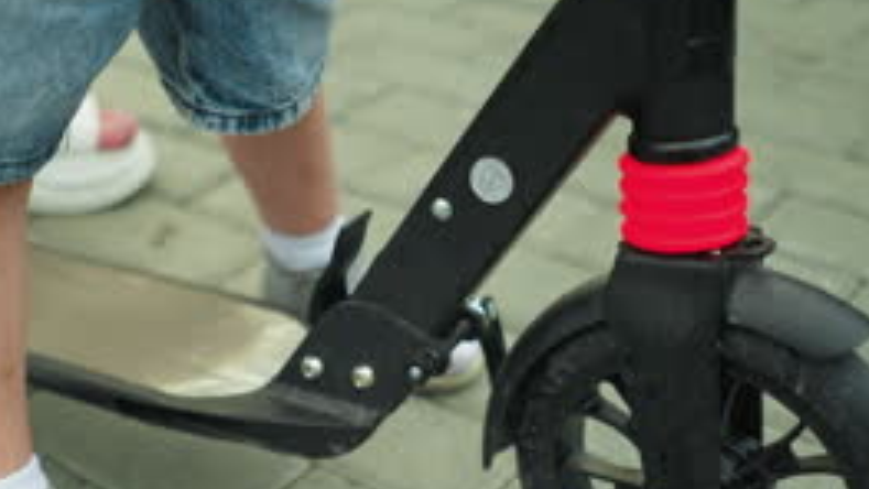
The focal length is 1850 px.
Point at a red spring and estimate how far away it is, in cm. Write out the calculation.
Position in the image: (685, 203)
Opposite edges: (622, 213), (748, 196)
Size in pixels = √((748 - 622)² + (213 - 196)²) = 127 px
Physical size ≈ 5.2 cm
Distance = focal length · physical size / size in pixels = 1850 · 5.2 / 127 = 75.7 cm
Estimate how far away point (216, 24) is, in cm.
87.7
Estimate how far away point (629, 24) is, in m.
0.745
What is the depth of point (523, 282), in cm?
120.6
